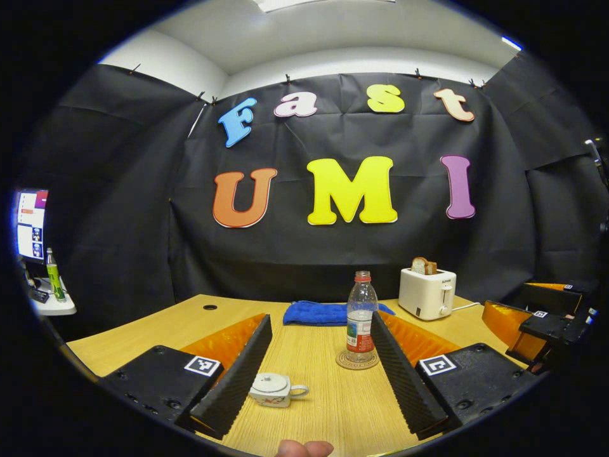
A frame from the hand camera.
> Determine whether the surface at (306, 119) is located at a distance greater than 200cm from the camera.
No.
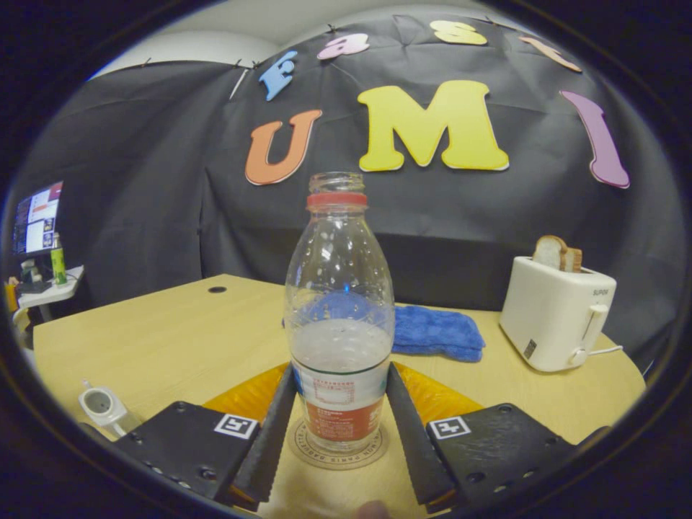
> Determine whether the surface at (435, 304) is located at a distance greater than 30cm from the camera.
Yes.
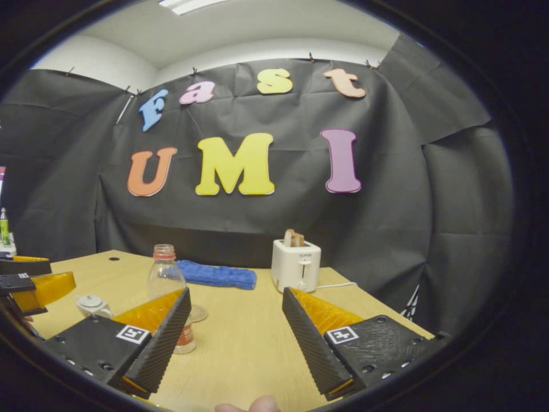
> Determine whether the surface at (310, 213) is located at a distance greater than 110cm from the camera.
No.
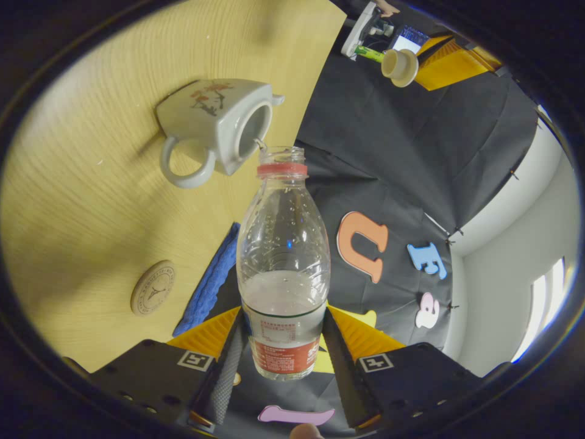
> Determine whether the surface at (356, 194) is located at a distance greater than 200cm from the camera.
No.
